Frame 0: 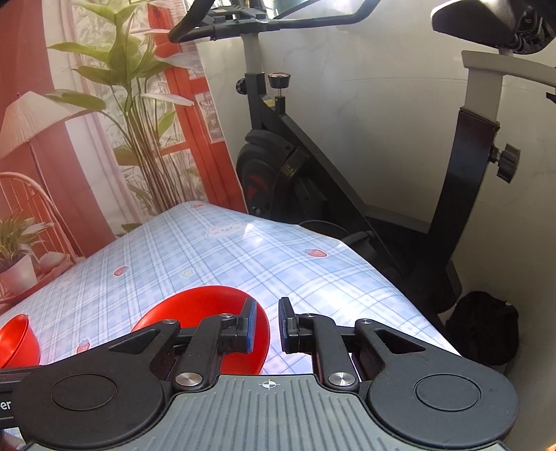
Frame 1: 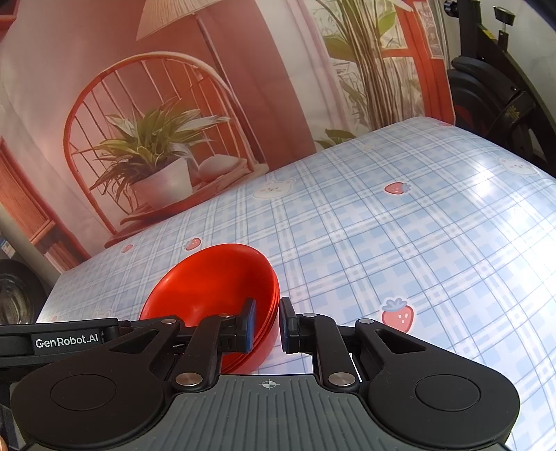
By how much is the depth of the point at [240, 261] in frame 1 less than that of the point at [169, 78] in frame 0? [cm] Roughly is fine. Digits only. 36
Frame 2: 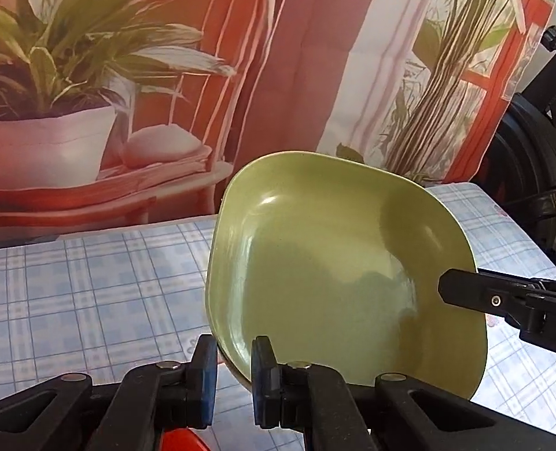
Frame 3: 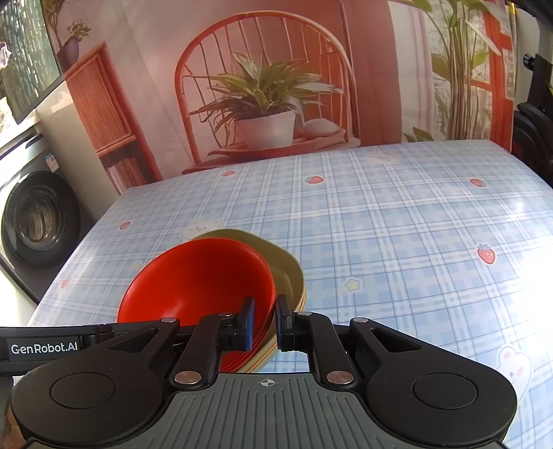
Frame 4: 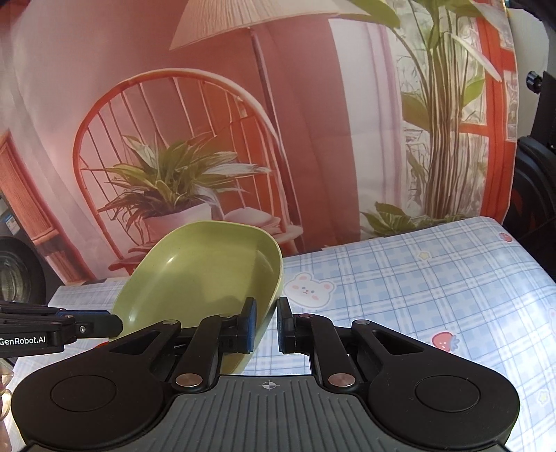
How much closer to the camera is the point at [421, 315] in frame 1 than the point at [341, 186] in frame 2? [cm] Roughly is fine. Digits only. 8
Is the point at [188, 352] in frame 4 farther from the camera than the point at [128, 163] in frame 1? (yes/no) no
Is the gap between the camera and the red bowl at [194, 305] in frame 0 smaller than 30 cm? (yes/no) yes
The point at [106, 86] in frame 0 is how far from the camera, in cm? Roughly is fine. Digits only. 46
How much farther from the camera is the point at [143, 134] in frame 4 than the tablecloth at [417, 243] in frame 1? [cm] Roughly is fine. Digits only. 16
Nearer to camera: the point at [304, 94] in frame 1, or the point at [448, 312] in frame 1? point at [448, 312] in frame 1
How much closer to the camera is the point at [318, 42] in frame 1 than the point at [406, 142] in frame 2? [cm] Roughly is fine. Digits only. 24
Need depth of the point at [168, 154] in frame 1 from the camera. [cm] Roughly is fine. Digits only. 49
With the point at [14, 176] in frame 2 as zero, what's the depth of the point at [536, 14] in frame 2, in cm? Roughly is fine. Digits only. 18
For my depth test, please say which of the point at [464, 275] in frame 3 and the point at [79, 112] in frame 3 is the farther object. point at [79, 112] in frame 3
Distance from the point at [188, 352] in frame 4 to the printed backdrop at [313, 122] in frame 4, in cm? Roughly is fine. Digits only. 37
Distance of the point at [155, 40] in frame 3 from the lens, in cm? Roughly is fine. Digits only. 42
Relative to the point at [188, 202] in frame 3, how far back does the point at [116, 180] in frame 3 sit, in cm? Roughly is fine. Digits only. 25
